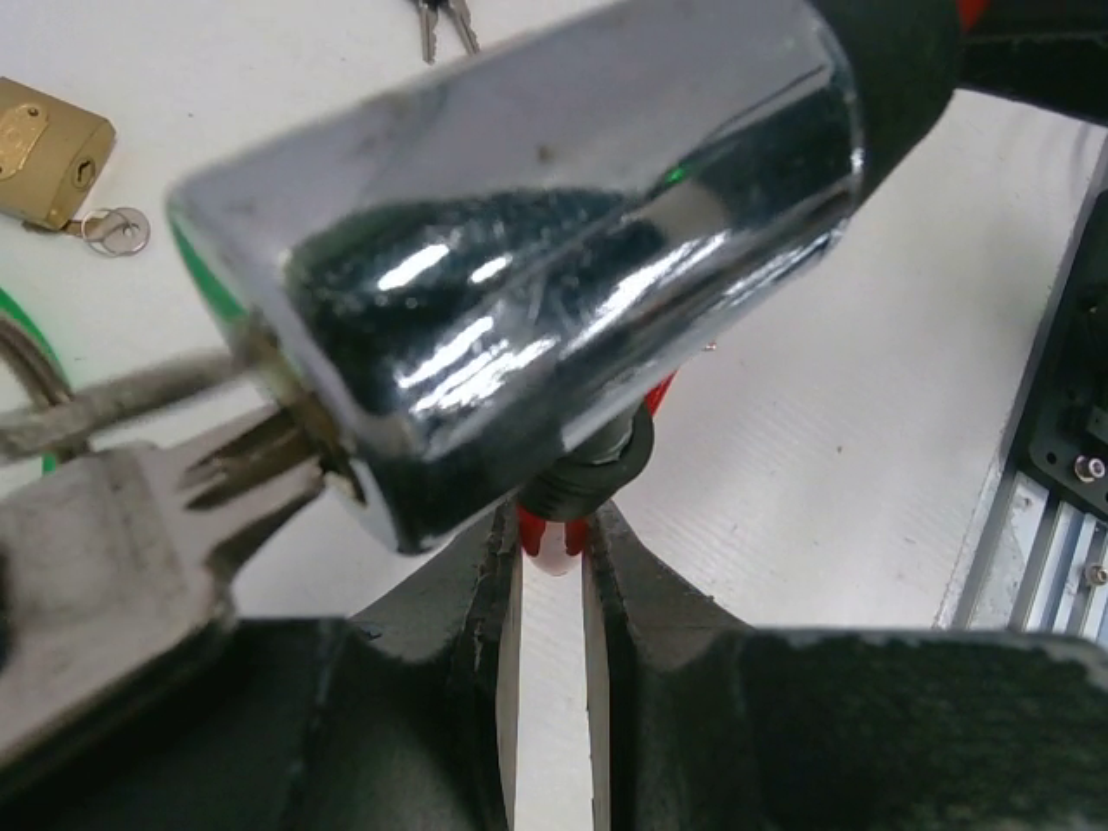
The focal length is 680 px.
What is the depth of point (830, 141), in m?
0.061
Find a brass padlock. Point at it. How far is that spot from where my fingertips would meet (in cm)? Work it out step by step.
Where the fingertips would meet: at (555, 504), depth ≈ 14.9 cm
Brass padlock: at (56, 146), depth ≈ 25.0 cm
Ahead = object depth − fingertip depth = 25.0 − 14.9 = 10.1 cm
Right of the fingertips ≈ -18.6 cm
Down from the fingertips ≈ -12.1 cm
Total distance = √(ahead² + right² + down²) = √(10.1² + (-18.6)² + (-12.1)²) = 24.4 cm
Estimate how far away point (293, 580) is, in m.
0.255
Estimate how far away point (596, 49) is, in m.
0.057
